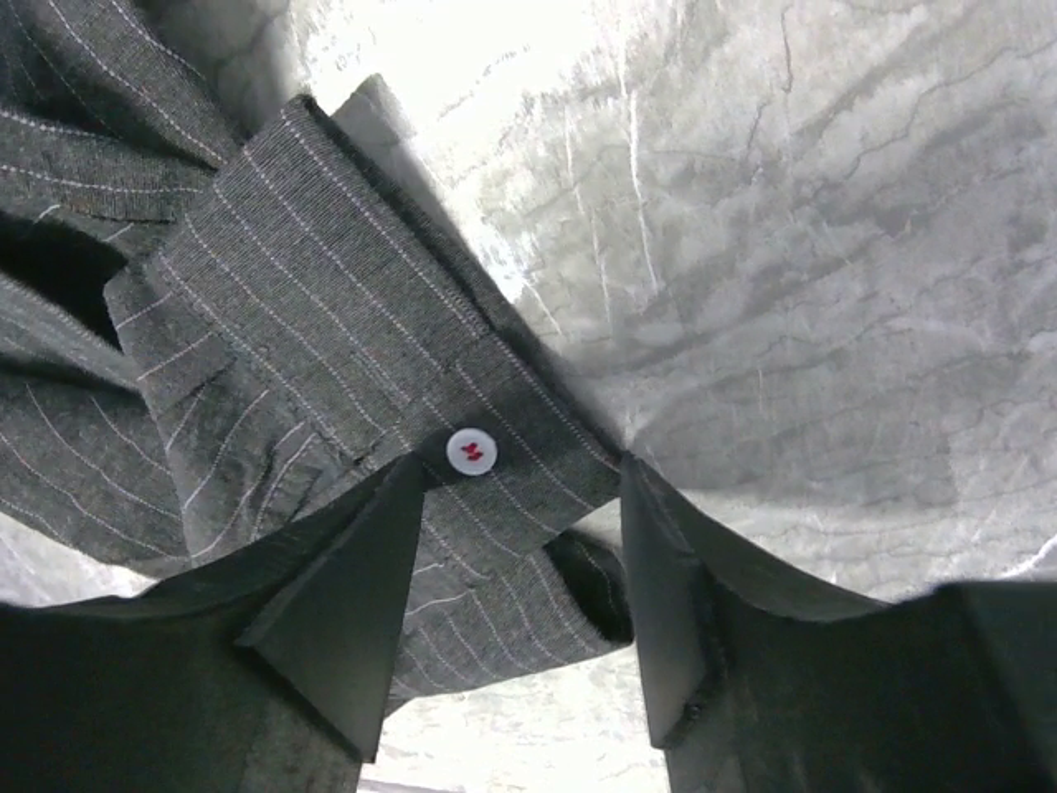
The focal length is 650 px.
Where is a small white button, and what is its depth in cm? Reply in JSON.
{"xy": [471, 446], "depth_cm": 14.7}
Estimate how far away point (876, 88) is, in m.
0.10
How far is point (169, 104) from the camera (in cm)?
12.4
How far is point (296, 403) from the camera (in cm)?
15.1
